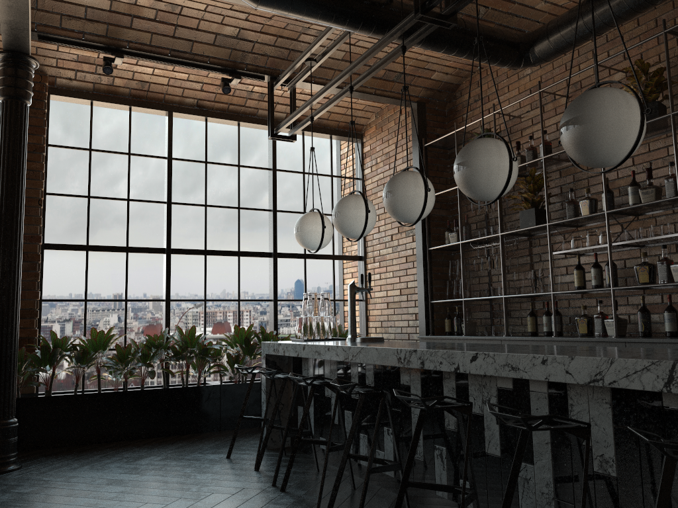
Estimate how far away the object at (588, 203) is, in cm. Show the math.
Edge pixels: (587, 187), (587, 215)
Real span ≈ 22.5 cm
Apparent span = 215 − 187 = 28 px
Focal length ≈ 590 px
Distance from the camera = focal length × real span ÷ apparent span = 590 × 22.5 ÷ 28 = 474.1 cm
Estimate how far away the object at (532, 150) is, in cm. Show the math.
Edge pixels: (531, 134), (532, 161)
Real span ≈ 24.3 cm
Apparent span = √((532 − 531)² + (161 − 134)²) = 27 px
Distance from the camera = focal length × real span ÷ apparent span = 590 × 24.3 ÷ 27 = 531.0 cm
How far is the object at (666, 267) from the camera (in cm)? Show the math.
Edge pixels: (663, 244), (666, 283)
Real span ≈ 27.3 cm
Apparent span = √((666 − 663)² + (283 − 244)²) = 39 px
Distance from the camera = focal length × real span ÷ apparent span = 590 × 27.3 ÷ 39 = 413.0 cm
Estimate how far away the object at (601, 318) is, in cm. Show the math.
Edge pixels: (600, 300), (600, 337)
Real span ≈ 28.7 cm
Apparent span = 337 − 300 = 37 px
Distance from the camera = focal length × real span ÷ apparent span = 590 × 28.7 ÷ 37 = 457.6 cm
